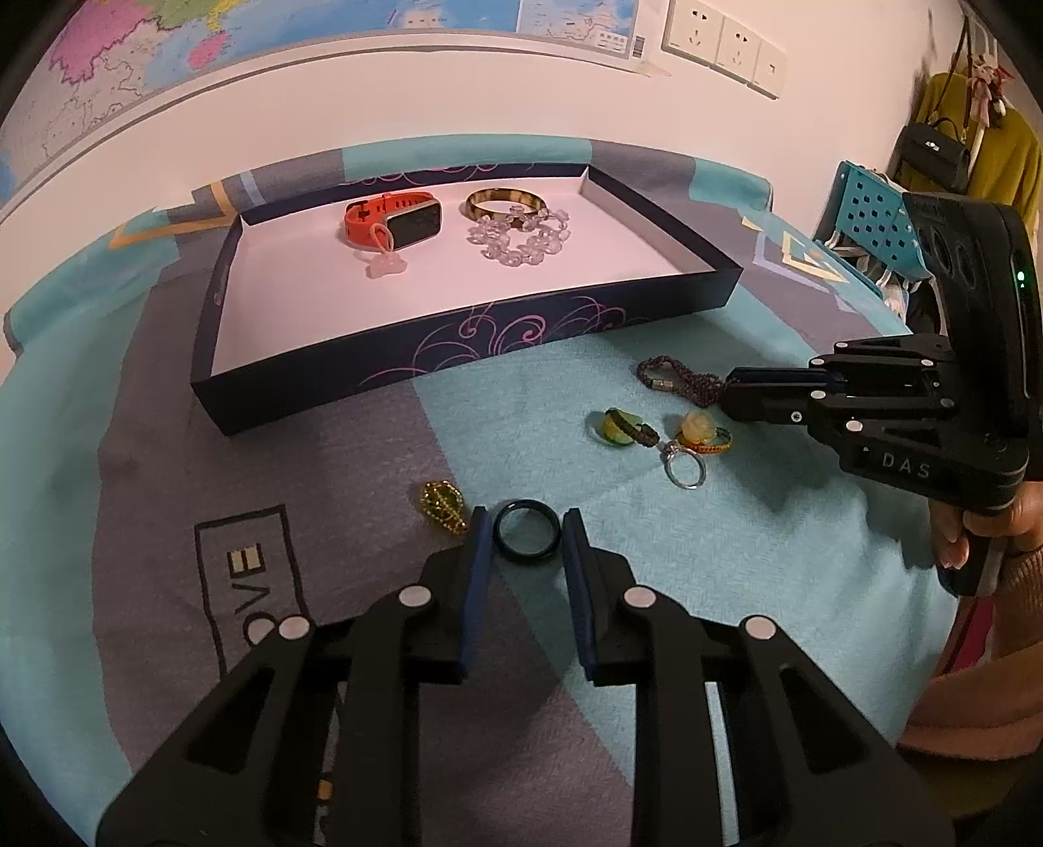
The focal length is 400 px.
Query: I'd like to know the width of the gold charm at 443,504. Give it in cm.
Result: 1.5 cm, roughly.
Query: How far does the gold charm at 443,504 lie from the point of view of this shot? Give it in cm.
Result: Roughly 12.6 cm.
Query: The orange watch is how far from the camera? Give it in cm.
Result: 21.3 cm, roughly.
